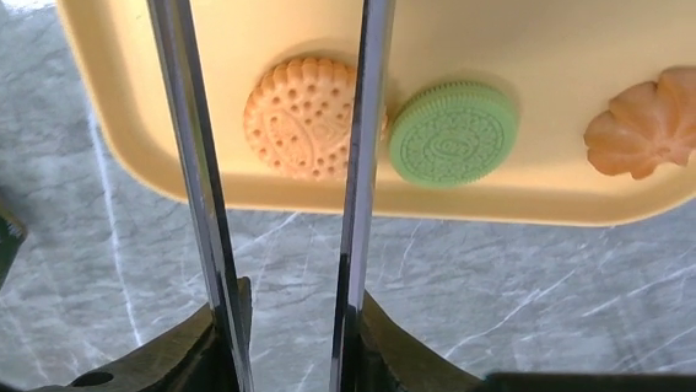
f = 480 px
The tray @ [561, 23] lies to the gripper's right.
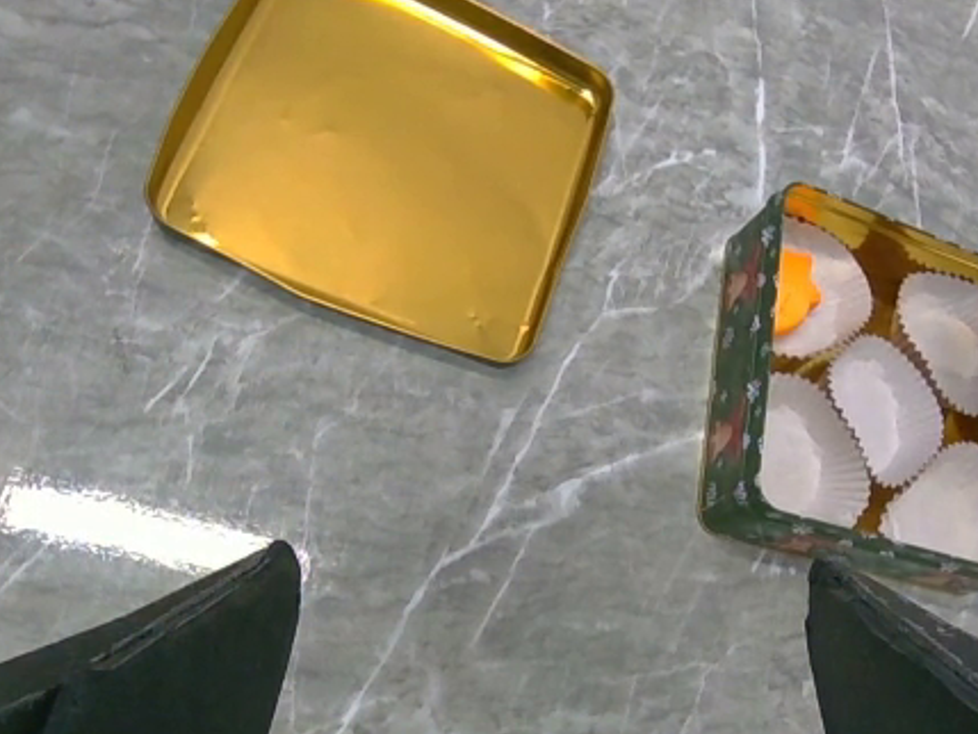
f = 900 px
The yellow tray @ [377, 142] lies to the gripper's left.
